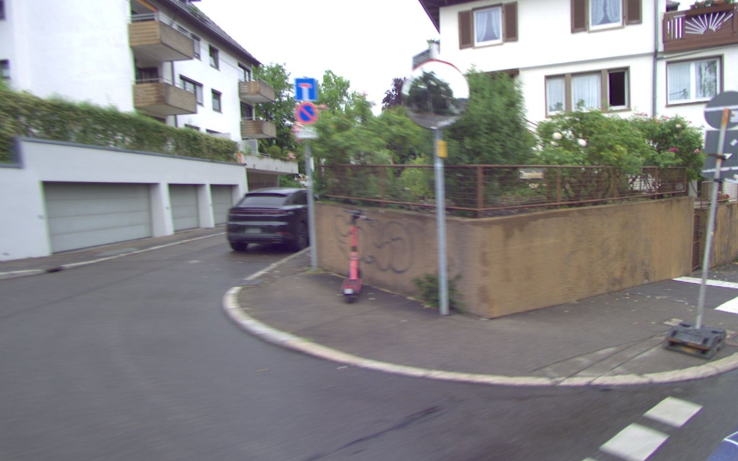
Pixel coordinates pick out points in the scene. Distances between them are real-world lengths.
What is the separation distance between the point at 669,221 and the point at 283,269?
826 cm

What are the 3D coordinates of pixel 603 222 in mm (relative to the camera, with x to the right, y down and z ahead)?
(4006, -137, 7681)

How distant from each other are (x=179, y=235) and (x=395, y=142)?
40.3 ft

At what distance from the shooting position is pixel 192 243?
14.4 metres

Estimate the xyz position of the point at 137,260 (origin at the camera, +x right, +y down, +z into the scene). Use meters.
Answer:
(-5.63, 0.70, 11.16)

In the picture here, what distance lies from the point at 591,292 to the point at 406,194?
3.51 m

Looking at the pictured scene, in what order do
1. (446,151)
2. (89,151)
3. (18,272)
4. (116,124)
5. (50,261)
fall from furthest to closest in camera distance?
(116,124)
(89,151)
(50,261)
(18,272)
(446,151)

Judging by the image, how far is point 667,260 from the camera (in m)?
9.82

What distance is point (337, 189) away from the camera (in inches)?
362

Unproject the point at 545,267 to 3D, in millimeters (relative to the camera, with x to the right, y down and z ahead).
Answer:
(2590, 516, 6607)

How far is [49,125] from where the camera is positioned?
13.3 metres

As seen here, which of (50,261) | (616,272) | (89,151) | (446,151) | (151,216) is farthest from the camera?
(151,216)

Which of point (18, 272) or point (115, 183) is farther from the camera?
point (115, 183)

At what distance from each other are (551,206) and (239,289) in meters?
5.59

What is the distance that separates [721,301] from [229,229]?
10452mm

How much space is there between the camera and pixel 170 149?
748 inches

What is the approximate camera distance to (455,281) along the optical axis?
6.22m

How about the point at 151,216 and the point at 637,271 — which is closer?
the point at 637,271

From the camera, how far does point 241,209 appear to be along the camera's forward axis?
1157 cm

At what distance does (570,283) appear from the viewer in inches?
280

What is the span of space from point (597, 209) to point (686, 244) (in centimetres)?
472

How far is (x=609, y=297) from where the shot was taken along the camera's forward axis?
7.63m

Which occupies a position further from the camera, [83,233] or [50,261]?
[83,233]
